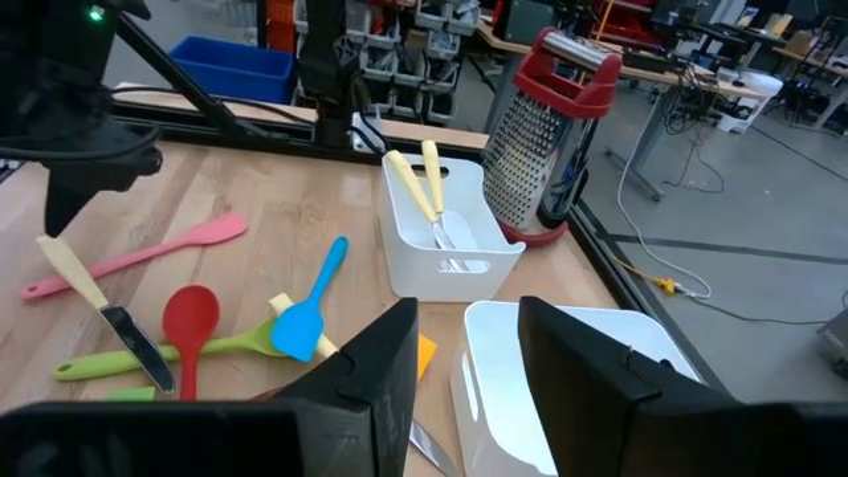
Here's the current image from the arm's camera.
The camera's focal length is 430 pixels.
gripper has to go left to reach the white tray at (493,441)?
=> Nope
How far must the fingertips go to be at the blade at (139,345)? I need it in cm. Digits only.
=> 34.4
image from the wrist: is it up or down to get on the white tray at (493,441)
=> down
Moving forward 5.5 cm along where it's aimed, does the hand stay short of the white tray at (493,441)?
=> Yep
